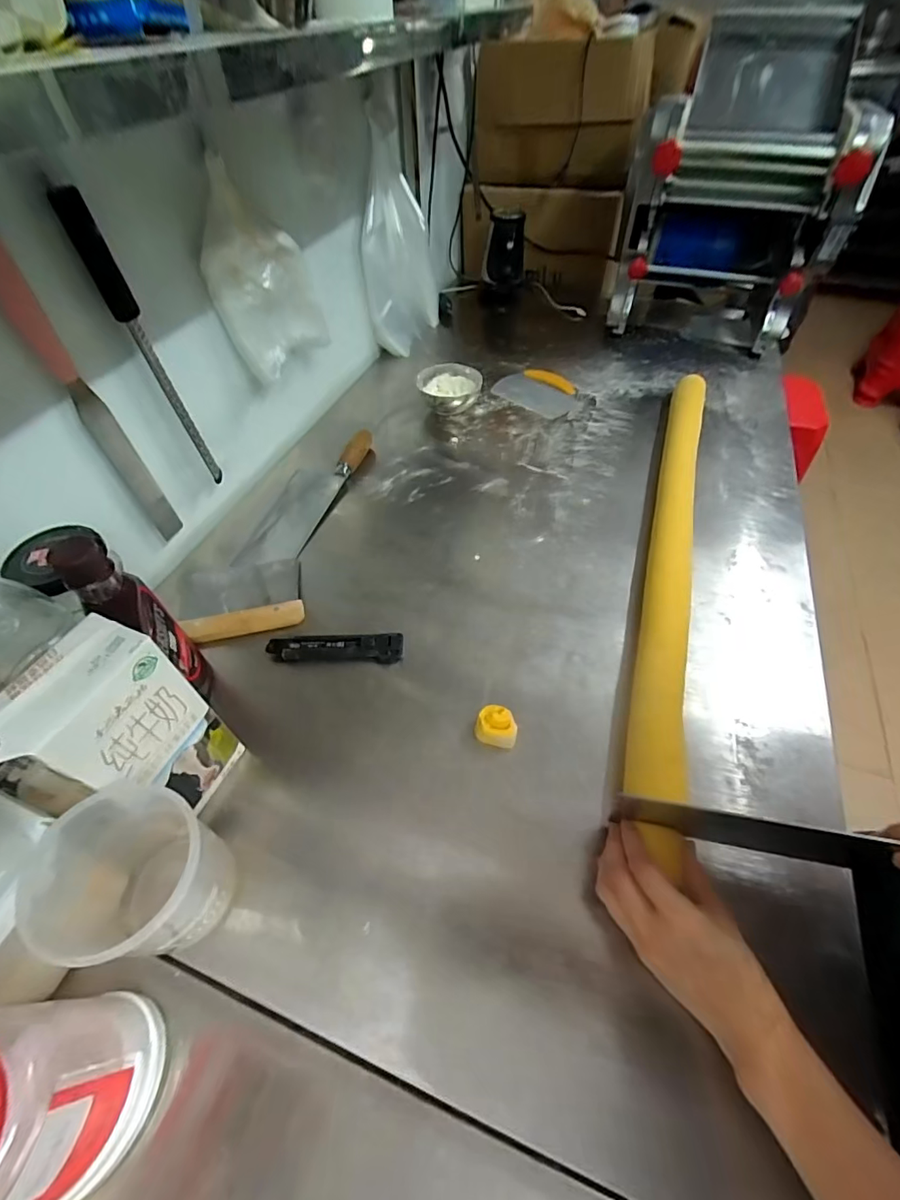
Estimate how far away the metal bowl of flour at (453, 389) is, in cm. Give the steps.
Endpoints: (416, 384), (483, 384)
Actual size ~ 12.1 cm
Apparent size = 483 - 416 = 67 px
Focal length ~ 470 px
Depth = focal length * actual size / apparent size = 470 * 12.1 / 67 = 84.9 cm
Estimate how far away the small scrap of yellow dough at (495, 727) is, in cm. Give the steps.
Endpoints: (496, 704), (496, 748)
Actual size ~ 4.5 cm
Apparent size = 748 - 704 = 44 px
Depth = focal length * actual size / apparent size = 470 * 4.5 / 44 = 48.1 cm
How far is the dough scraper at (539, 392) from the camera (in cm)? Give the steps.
Endpoints: (503, 377), (576, 407)
Actual size ~ 15.3 cm
Apparent size = sqrt((576 - 503)**2 + (407 - 377)**2) = 79 px
Depth = focal length * actual size / apparent size = 470 * 15.3 / 79 = 91.0 cm
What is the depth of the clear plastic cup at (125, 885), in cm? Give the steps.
Endpoints: (18, 881), (236, 880)
Actual size ~ 16.0 cm
Apparent size = sqrt((236 - 18)**2 + (881 - 880)**2) = 218 px
Depth = focal length * actual size / apparent size = 470 * 16.0 / 218 = 34.5 cm
